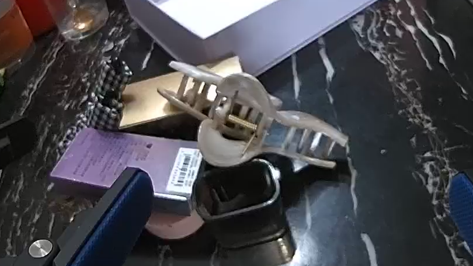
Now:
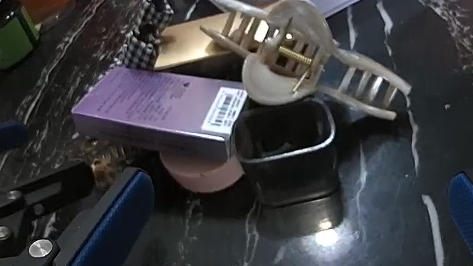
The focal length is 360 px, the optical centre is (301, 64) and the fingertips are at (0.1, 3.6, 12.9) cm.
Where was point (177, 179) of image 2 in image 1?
[148, 229]
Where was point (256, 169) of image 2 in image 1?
[215, 221]
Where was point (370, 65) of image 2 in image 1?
[310, 122]
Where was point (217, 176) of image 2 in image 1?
[182, 226]
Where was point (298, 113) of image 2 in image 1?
[248, 169]
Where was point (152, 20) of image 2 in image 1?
[113, 83]
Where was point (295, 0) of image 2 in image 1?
[239, 75]
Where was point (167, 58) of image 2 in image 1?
[130, 117]
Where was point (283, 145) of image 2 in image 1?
[238, 196]
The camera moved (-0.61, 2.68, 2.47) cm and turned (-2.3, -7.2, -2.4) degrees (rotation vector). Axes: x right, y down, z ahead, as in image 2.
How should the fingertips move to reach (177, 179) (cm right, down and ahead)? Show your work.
In image 1: (148, 229)
Lens distortion: too large to triangulate
Depth ≈ 17.4 cm
Right of the camera ≈ -6.5 cm
Down from the camera ≈ 6.0 cm
Offset = (right, down, depth) - fingertips = (-6.5, 6.0, 17.4) - (0.1, 3.6, 12.9) = (-6.6, 2.4, 4.5) cm
Between the fingers? no
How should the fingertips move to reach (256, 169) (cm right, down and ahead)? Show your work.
In image 1: (215, 221)
Lens distortion: too large to triangulate
Depth ≈ 14.8 cm
Right of the camera ≈ -1.9 cm
Down from the camera ≈ 4.5 cm
Offset = (right, down, depth) - fingertips = (-1.9, 4.5, 14.8) - (0.1, 3.6, 12.9) = (-2.0, 0.9, 1.9) cm
Between the fingers? no
